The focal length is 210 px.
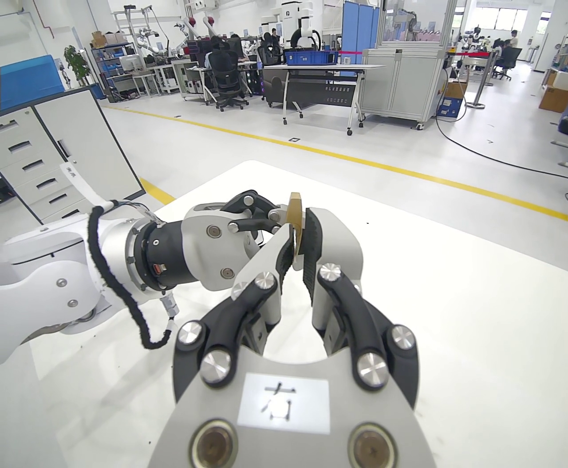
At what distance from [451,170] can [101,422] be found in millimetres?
2375

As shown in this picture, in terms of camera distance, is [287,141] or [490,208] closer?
[490,208]

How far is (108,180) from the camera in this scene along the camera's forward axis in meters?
1.60

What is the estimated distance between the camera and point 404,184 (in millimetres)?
1698

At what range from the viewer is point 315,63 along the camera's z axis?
2.49m

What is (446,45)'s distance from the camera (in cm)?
197.8

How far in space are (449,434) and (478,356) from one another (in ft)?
0.32

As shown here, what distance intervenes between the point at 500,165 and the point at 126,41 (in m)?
7.07

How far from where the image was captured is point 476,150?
6.553 ft

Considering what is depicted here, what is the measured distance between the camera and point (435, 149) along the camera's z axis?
2.08 meters

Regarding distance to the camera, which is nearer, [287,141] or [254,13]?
[287,141]

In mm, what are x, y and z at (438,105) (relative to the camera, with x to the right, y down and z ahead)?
(2009, -1508, 2693)

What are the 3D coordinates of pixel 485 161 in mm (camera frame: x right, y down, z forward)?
(1809, -519, 1821)

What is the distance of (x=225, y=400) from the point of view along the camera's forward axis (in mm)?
56

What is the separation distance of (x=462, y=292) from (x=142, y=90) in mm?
6897

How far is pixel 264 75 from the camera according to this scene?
3.51 meters

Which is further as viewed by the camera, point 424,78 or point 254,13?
point 254,13
